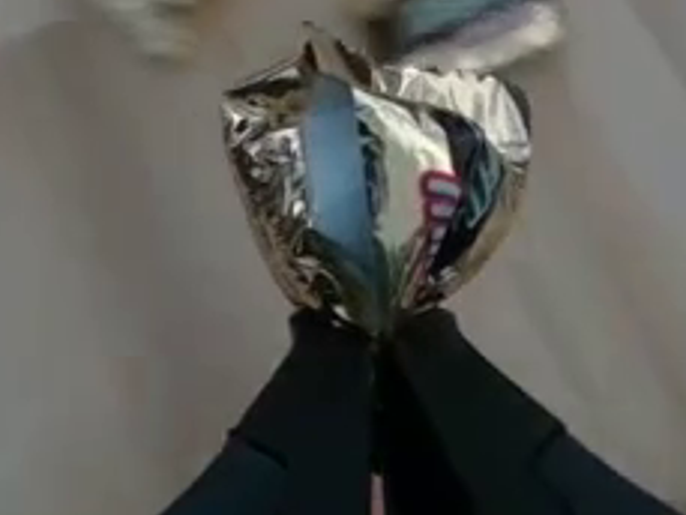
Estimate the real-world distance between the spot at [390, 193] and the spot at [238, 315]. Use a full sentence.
The distance separating the spot at [390, 193] and the spot at [238, 315] is roughly 11.4 cm.

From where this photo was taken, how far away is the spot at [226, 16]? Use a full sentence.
Along the camera's viewing axis, the spot at [226, 16] is 21.9 cm out.

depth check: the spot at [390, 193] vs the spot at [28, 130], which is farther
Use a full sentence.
Ranking the spot at [390, 193] and the spot at [28, 130] by depth, the farther comes out as the spot at [28, 130].

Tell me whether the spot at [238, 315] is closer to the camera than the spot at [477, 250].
no

